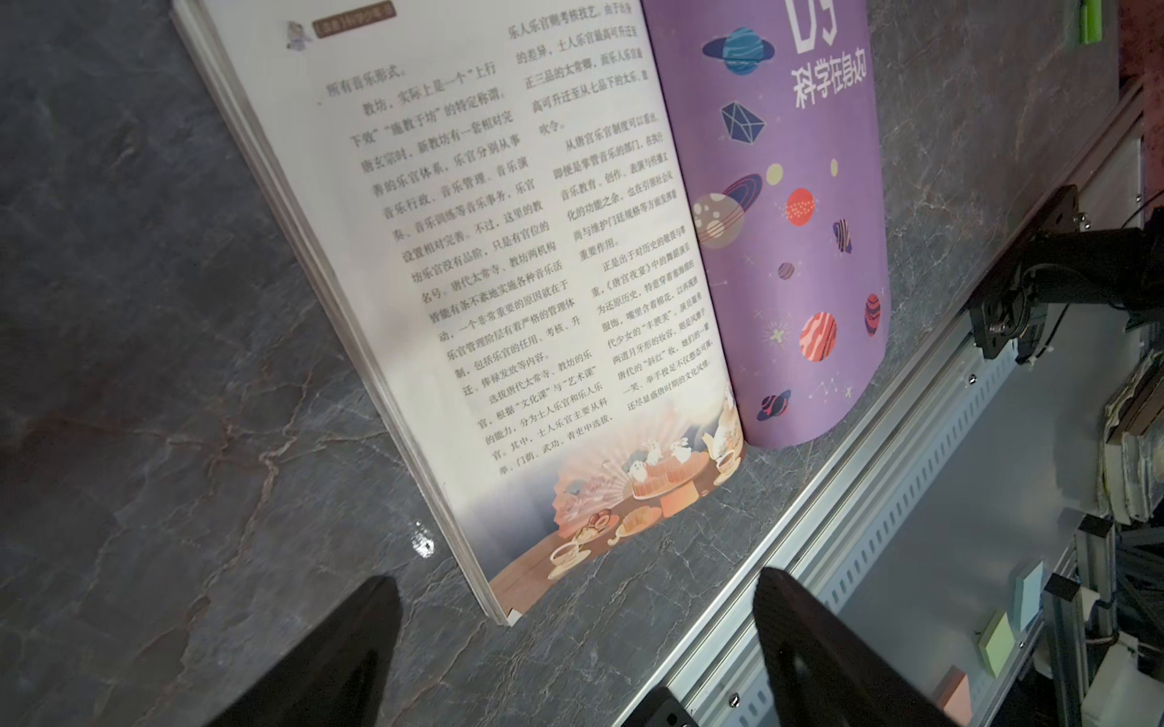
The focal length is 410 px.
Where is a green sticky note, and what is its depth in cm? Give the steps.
Position in the image: (996, 644)
Endpoints: (985, 665), (1008, 620)
Size in pixels = sqrt((1008 - 985)^2 + (665 - 620)^2) = 51 px
True size ≈ 6.0 cm
Distance = focal length * true size / size in pixels = 410 * 6.0 / 51 = 48.2 cm
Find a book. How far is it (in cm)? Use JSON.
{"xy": [576, 200], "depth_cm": 19.2}
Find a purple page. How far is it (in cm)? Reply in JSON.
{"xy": [765, 66], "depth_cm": 18.5}
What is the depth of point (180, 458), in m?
0.147
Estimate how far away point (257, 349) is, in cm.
15.3
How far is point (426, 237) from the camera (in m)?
0.172
